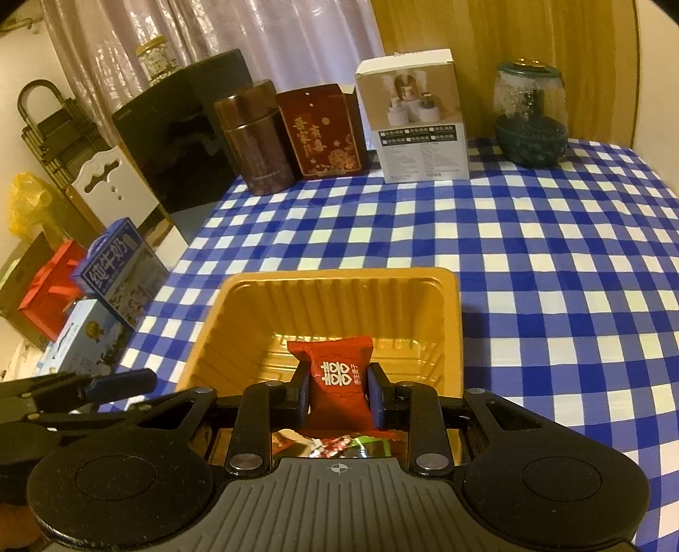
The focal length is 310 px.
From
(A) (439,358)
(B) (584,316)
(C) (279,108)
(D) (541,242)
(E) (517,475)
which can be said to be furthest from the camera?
(C) (279,108)

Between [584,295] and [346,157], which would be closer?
[584,295]

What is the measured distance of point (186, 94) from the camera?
0.555 m

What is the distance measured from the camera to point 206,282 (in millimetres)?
413

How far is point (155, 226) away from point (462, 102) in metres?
1.443

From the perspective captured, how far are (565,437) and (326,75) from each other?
1.460 metres

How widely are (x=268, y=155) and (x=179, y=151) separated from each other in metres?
0.378

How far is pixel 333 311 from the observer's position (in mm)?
286

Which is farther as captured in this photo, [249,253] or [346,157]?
[346,157]

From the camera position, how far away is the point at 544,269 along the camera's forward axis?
0.928 feet

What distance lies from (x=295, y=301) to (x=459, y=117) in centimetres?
31.7

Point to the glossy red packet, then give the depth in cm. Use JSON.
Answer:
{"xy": [336, 381], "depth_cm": 12.5}

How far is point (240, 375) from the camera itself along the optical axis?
277mm

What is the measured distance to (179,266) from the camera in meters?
0.454

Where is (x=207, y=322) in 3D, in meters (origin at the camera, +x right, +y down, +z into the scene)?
(-0.117, 0.024, 0.267)

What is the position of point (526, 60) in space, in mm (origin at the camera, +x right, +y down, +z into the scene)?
(275, -346, 308)

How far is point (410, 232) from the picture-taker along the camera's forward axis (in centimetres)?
37.5

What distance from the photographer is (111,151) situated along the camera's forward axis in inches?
39.51
